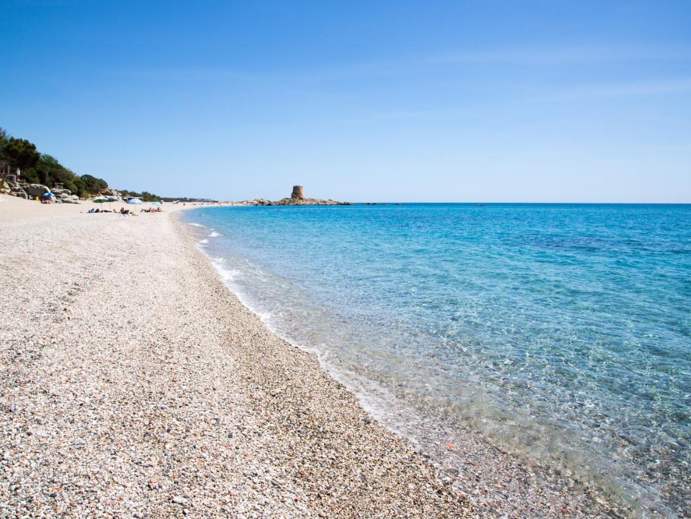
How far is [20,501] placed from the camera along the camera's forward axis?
336 cm

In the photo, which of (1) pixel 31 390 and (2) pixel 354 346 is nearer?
(1) pixel 31 390

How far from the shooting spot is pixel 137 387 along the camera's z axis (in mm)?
5652

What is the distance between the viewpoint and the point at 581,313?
11.2m

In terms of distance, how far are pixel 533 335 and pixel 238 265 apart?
14.4 m

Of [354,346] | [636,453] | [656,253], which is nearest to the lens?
[636,453]

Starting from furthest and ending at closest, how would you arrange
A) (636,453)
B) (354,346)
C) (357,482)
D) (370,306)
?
(370,306) > (354,346) > (636,453) > (357,482)

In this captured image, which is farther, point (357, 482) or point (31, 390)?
point (31, 390)

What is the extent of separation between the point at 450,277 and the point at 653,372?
9.16m

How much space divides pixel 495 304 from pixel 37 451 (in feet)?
36.9

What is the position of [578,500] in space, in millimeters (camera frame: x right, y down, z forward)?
(2688, 2769, 4337)

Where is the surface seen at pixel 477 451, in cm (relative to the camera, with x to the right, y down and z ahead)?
(180, 261, 517)

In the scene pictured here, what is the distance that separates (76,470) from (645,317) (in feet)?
43.4

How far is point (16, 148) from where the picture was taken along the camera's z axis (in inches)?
2314

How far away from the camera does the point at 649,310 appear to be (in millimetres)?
11555

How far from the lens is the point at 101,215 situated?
37.9m

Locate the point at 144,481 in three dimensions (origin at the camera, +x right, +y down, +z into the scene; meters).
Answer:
(-1.94, 2.16, 3.79)

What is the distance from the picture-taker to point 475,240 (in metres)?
32.8

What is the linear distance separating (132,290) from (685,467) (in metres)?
12.4

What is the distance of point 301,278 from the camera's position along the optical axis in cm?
1623

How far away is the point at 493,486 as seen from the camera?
4.48 meters

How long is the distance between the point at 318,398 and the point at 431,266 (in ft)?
45.3

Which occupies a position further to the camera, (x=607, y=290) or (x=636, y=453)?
(x=607, y=290)
